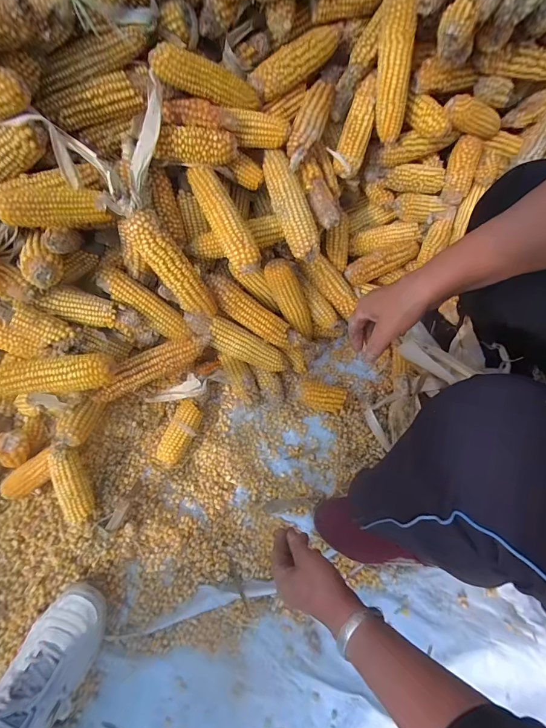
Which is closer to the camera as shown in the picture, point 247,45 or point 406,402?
point 247,45

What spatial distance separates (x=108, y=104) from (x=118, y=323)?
0.962 feet

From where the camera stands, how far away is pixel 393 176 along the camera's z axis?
0.643m

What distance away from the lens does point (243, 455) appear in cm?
67.7

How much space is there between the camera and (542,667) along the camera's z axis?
560mm

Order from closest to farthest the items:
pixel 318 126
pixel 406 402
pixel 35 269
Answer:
pixel 35 269 < pixel 318 126 < pixel 406 402

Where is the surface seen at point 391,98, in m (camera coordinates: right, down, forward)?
(0.180, -0.403, 0.547)

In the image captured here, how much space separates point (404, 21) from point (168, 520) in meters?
0.811

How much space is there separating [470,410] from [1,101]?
0.582m

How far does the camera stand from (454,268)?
0.356m

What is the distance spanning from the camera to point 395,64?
20.34 inches

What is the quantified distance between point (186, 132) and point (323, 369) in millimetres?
462

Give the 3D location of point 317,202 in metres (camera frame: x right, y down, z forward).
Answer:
(0.071, -0.254, 0.567)

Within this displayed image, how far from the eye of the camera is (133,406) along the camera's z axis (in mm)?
634

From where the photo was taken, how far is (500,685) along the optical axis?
1.826 ft

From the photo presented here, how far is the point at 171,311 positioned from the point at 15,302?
215 mm

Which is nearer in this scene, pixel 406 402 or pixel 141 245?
pixel 141 245

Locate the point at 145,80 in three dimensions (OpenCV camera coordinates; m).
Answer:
(-0.168, -0.374, 0.475)

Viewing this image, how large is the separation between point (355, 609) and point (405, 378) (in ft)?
1.373

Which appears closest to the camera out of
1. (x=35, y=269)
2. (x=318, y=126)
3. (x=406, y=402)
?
(x=35, y=269)

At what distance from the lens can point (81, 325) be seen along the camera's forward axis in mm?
559

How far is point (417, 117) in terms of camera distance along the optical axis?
0.606 meters

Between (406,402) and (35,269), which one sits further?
(406,402)
